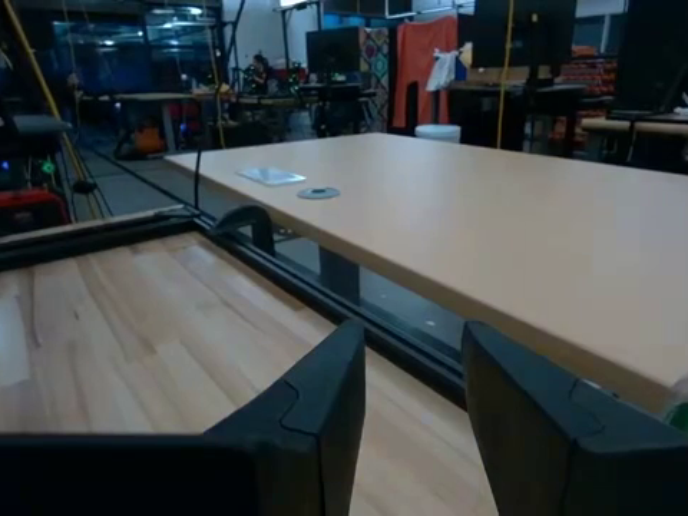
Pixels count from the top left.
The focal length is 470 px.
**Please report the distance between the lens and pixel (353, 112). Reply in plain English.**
Somewhere near 367 centimetres.

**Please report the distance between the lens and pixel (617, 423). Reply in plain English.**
Somewhere near 6 centimetres.

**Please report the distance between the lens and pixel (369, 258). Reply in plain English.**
Somewhere near 54 centimetres.

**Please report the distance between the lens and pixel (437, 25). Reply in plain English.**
Somewhere near 345 centimetres.

